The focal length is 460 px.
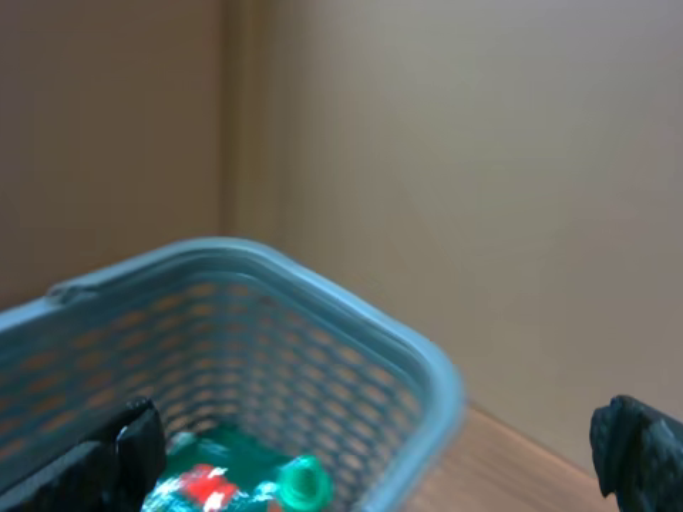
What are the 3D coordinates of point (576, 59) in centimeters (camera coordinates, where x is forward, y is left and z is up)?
(45.3, -24.3, 20.4)

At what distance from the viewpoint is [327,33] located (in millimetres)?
632

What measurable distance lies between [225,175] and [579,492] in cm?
70.1

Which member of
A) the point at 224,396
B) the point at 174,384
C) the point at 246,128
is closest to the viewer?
the point at 174,384

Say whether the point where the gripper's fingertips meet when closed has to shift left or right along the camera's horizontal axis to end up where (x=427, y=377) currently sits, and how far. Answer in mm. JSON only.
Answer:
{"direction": "right", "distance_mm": 60}

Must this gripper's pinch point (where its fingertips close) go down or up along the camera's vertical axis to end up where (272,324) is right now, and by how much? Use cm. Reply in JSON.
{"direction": "down", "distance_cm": 3.5}

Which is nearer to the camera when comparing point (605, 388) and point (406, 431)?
point (406, 431)

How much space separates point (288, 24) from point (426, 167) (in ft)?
0.95

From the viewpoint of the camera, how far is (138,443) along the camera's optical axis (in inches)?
3.63

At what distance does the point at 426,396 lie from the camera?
1.179 feet

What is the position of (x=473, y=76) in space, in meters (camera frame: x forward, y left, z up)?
(0.528, -0.155, 0.211)

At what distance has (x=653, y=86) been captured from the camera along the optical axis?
1.376 ft

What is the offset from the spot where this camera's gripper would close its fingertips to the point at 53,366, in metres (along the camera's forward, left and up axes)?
(0.281, 0.229, -0.051)

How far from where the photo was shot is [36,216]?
0.57 metres

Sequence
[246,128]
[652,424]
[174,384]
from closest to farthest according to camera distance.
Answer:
1. [652,424]
2. [174,384]
3. [246,128]

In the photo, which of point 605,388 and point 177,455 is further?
point 605,388

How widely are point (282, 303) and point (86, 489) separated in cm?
37.5

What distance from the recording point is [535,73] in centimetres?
48.4

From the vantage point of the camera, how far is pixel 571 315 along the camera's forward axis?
21.72 inches

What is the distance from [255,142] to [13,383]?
0.49 meters

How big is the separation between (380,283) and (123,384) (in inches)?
15.78

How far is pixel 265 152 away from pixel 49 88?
12.21 inches

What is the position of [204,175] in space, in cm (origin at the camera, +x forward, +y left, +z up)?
(73.8, 21.1, 12.5)

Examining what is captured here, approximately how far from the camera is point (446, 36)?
0.53 meters

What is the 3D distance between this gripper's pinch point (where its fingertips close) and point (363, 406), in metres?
0.34

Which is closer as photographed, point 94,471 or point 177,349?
point 94,471

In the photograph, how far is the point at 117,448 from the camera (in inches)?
3.34
